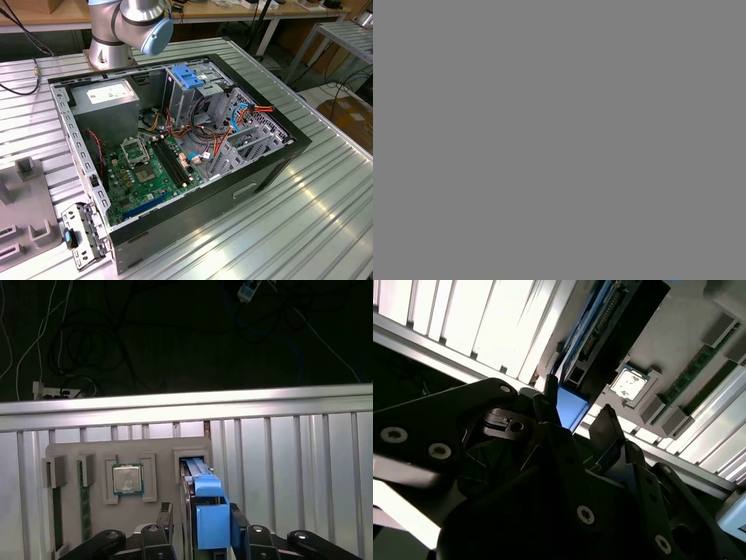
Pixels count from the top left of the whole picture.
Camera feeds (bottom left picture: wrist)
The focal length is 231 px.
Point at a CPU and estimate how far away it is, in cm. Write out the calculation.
Location: (127, 479)
Edge pixels: (127, 464), (128, 494)
Size in pixels = sqrt((128 - 127)^2 + (494 - 464)^2) = 30 px
True size: about 3.6 cm
Depth = focal length * true size / size in pixels = 231 * 3.6 / 30 = 27.7 cm
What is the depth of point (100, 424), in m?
0.294
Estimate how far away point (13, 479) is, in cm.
29.0
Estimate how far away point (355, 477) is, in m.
0.307
